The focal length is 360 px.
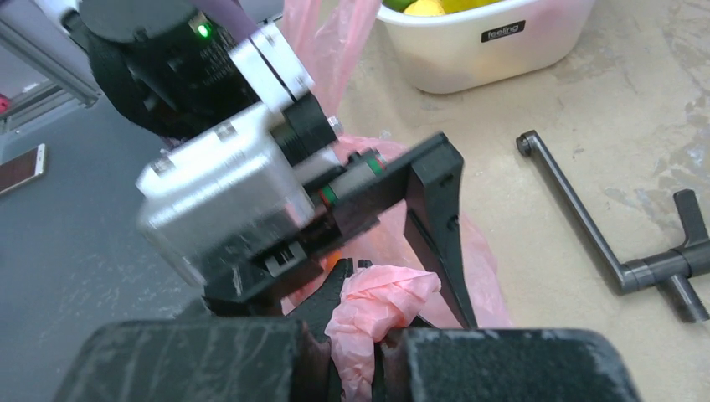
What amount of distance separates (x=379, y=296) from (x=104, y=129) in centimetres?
75.2

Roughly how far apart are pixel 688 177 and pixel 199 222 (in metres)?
0.467

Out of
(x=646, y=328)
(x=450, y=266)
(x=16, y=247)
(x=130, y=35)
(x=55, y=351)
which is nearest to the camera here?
(x=130, y=35)

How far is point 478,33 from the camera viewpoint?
38.1 centimetres

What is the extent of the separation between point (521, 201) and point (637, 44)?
0.838ft

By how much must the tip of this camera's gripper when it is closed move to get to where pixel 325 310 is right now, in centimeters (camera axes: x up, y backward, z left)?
(0.0, 5.9, 0.7)

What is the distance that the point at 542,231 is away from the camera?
0.385m

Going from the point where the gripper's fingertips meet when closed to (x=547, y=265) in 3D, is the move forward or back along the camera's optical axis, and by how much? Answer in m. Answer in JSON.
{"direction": "forward", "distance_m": 0.223}

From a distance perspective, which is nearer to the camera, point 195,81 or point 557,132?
point 195,81

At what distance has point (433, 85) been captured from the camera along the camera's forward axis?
46.8cm

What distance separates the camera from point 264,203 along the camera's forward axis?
3.84 inches

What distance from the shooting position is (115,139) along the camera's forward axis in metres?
0.634

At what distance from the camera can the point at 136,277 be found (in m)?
0.499

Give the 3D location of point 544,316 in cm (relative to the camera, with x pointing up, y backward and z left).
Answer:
(-10.8, -35.3, -17.9)

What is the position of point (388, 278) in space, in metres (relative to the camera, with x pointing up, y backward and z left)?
(-0.019, -0.095, -0.007)

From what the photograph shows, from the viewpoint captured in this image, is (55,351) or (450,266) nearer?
(450,266)

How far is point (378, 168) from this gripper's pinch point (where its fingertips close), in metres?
0.043

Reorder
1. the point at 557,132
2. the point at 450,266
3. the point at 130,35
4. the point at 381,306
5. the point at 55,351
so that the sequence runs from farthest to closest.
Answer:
the point at 55,351 > the point at 557,132 > the point at 450,266 > the point at 130,35 > the point at 381,306

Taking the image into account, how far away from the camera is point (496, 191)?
417 millimetres

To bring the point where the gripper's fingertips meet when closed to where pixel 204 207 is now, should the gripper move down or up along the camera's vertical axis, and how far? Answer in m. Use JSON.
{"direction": "up", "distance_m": 0.026}

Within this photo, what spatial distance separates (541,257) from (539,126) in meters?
0.163

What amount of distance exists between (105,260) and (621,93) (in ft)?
2.366

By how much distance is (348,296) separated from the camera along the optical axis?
0.317 feet

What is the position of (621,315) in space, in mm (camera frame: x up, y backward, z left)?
(-102, -336, -243)

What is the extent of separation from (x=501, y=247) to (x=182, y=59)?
349mm

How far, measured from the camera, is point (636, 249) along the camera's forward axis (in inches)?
13.95

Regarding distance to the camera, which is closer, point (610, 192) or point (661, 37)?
point (610, 192)
